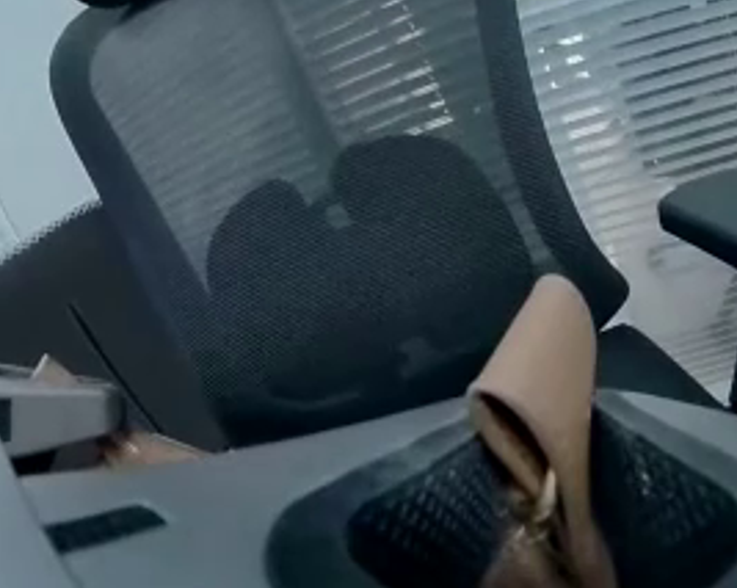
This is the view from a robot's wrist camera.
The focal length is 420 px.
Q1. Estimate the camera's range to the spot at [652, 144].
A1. 0.377 m.

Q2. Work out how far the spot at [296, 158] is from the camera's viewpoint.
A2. 0.413 m.

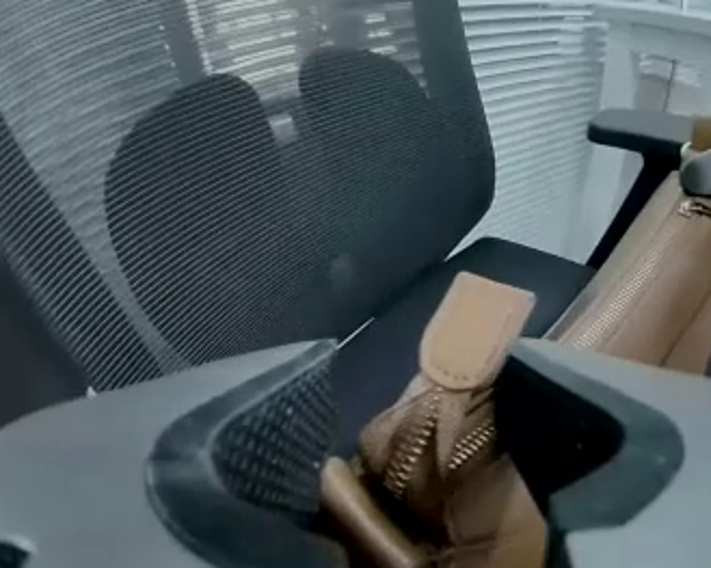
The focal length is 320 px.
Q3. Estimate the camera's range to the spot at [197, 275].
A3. 0.235 m.

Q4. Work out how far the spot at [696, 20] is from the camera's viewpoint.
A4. 0.198 m.

